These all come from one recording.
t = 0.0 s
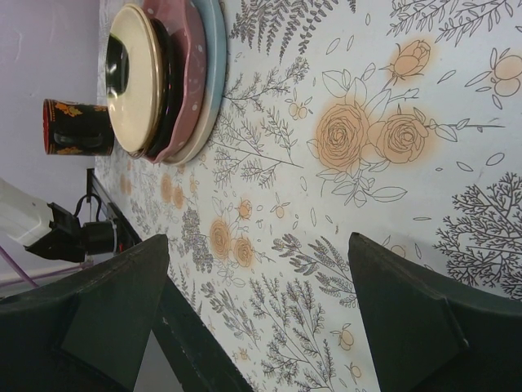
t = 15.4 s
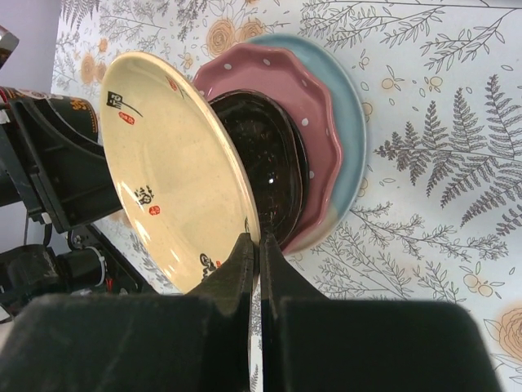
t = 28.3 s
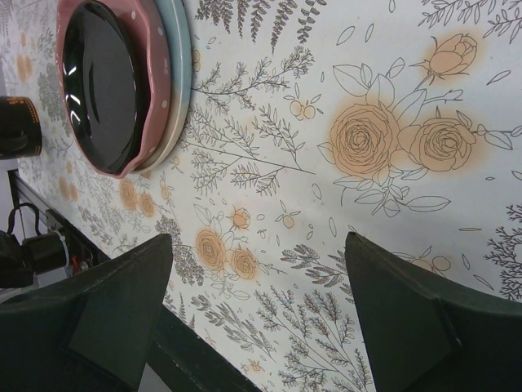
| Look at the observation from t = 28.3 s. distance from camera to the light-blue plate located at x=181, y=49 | 0.242m |
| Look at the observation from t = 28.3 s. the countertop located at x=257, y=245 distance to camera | 0.251m |
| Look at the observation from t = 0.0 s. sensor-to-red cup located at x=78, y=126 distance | 0.586m |
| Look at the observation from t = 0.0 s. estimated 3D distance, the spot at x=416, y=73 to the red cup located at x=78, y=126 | 0.600m |
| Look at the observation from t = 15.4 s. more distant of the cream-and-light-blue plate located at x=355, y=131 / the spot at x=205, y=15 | The spot at x=205, y=15 |
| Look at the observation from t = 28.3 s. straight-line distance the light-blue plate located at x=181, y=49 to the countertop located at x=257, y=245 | 0.161m |
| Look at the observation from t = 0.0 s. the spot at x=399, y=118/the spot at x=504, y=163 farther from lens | The spot at x=399, y=118 |
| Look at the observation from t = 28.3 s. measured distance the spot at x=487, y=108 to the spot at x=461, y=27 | 0.038m |
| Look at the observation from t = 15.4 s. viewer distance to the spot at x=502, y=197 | 0.212m |
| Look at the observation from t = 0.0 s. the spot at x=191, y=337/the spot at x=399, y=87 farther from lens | The spot at x=191, y=337 |
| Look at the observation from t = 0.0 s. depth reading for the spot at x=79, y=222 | 0.577m |
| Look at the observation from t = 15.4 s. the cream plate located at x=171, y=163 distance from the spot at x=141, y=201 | 0.046m |
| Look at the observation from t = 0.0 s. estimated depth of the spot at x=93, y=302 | 0.082m |
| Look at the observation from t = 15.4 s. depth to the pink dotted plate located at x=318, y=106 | 0.257m |
